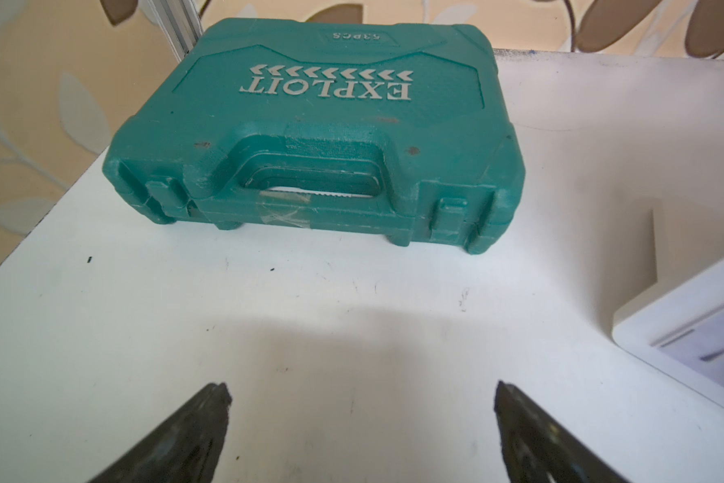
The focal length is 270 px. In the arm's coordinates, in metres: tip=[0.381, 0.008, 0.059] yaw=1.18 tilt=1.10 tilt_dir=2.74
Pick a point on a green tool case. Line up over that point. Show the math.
Green tool case: at (317, 126)
Going straight down, the gripper lands at: (359, 414)
Offset right in the picture ≈ -0.026 m
Offset up in the picture ≈ 0.135 m
Picture right, in the arm's axes = (cos(yaw), sin(yaw)) = (cos(1.18), sin(1.18)) = (0.381, 0.925)
Picture up, in the arm's axes = (-sin(yaw), cos(yaw)) = (-0.925, 0.381)
Move = offset right * picture right + offset up * picture up = -0.026 * (0.381, 0.925) + 0.135 * (-0.925, 0.381) = (-0.135, 0.027) m
Target = tip + move = (0.381, 0.008) + (-0.135, 0.027) = (0.246, 0.035) m
Length of the move = sqrt((-0.135)^2 + 0.027^2) = 0.138 m
Lined up before the move (within 0.02 m)? 0.138 >= 0.02, so no
